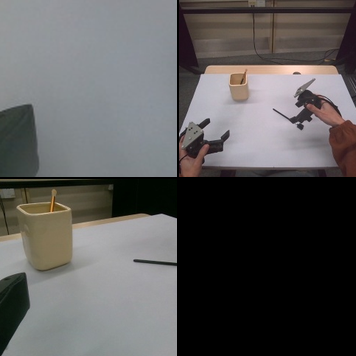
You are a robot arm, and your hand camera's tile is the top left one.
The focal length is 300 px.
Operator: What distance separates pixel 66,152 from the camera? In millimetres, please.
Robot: 194 millimetres
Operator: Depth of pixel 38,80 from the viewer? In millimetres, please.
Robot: 214 millimetres
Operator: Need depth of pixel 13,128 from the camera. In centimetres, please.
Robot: 8.3 centimetres
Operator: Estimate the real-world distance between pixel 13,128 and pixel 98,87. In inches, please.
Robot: 4.7 inches
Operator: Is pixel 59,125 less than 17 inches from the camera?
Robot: yes
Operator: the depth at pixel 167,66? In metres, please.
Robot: 0.188 metres
